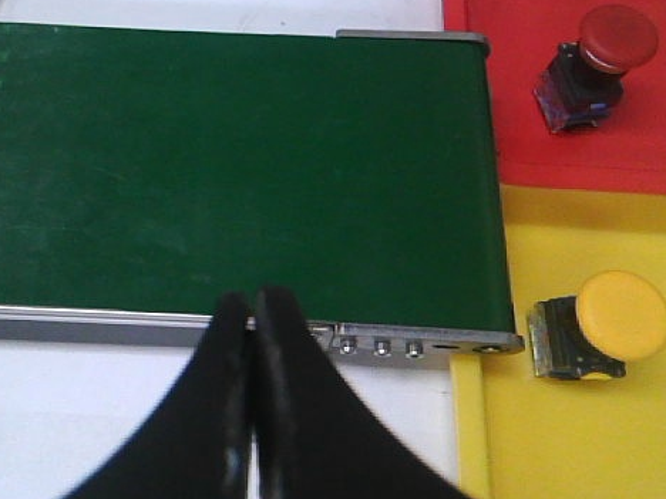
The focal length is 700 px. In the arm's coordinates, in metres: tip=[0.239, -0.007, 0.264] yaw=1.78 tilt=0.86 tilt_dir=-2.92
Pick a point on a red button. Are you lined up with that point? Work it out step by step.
Red button: at (618, 37)
Where the gripper would land if it went straight down: (277, 475)
Offset right in the image ≈ 0.177 m
Offset up in the image ≈ 0.194 m
Image right, in the arm's axes = (cos(yaw), sin(yaw)) = (cos(1.78), sin(1.78)) = (-0.208, 0.978)
Image up, in the arm's axes = (-sin(yaw), cos(yaw)) = (-0.978, -0.208)
Move = offset right × image right + offset up × image up = 0.177 × (-0.208, 0.978) + 0.194 × (-0.978, -0.208) = (-0.227, 0.133) m
Target = tip + move = (0.239, -0.007) + (-0.227, 0.133) = (0.012, 0.126) m
Length of the move = √((-0.227)² + 0.133²) = 0.263 m
Lined up (within 0.02 m)? 0.263 ≥ 0.02, so no
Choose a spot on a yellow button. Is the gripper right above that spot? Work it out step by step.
Yellow button: at (621, 310)
Where the gripper would land if it went straight down: (277, 475)
Offset right in the image ≈ 0.145 m
Offset up in the image ≈ 0.056 m
Image right, in the arm's axes = (cos(yaw), sin(yaw)) = (cos(1.78), sin(1.78)) = (-0.208, 0.978)
Image up, in the arm's axes = (-sin(yaw), cos(yaw)) = (-0.978, -0.208)
Move = offset right × image right + offset up × image up = 0.145 × (-0.208, 0.978) + 0.056 × (-0.978, -0.208) = (-0.085, 0.130) m
Target = tip + move = (0.239, -0.007) + (-0.085, 0.130) = (0.154, 0.123) m
Length of the move = √((-0.085)² + 0.130²) = 0.155 m
Lined up (within 0.02 m)? 0.155 ≥ 0.02, so no
